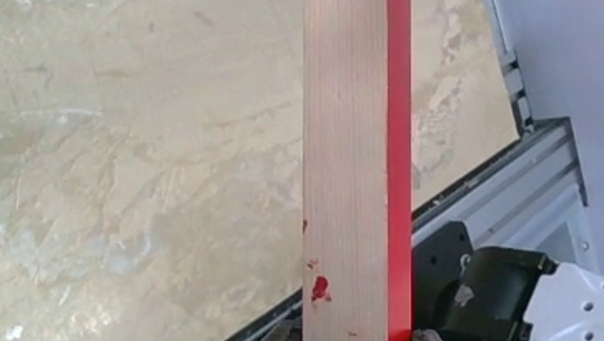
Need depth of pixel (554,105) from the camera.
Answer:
710 mm
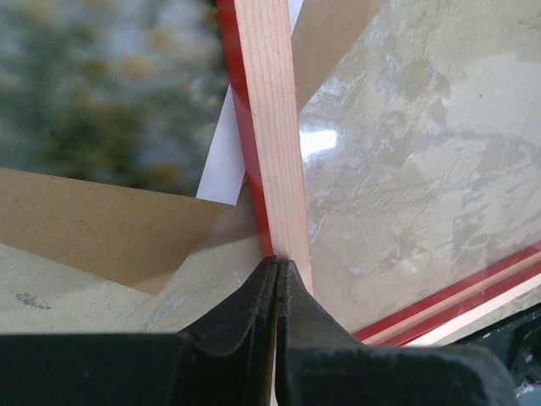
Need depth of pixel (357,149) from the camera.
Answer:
167 mm
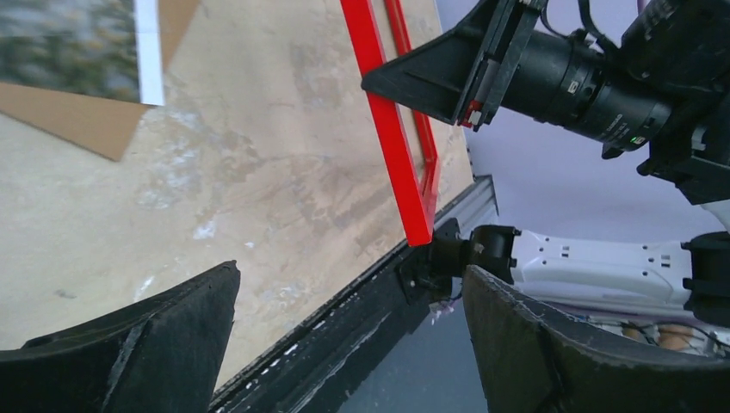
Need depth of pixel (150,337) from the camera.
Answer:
85 mm
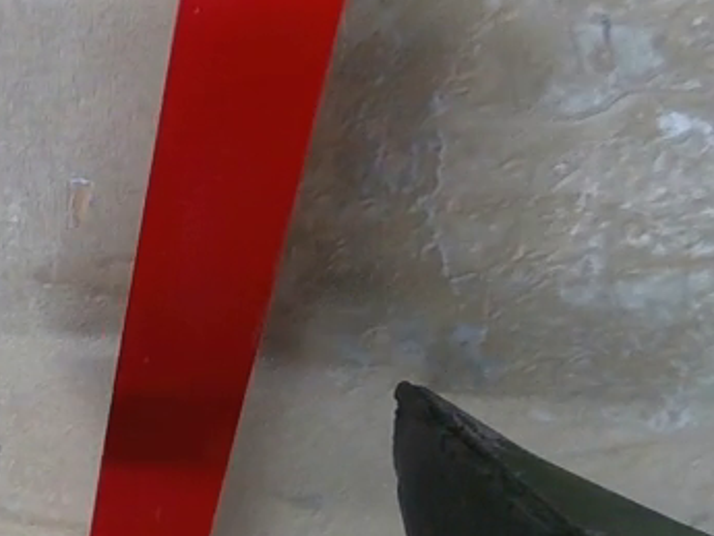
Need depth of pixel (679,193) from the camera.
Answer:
145 mm
